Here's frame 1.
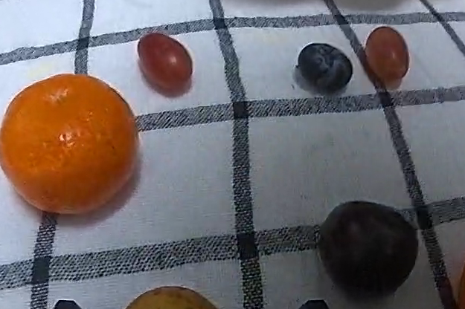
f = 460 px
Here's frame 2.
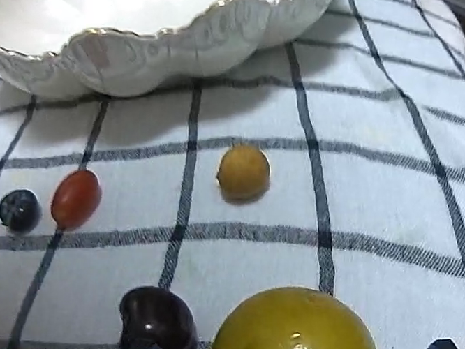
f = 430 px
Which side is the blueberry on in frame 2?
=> left
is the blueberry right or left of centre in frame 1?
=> right
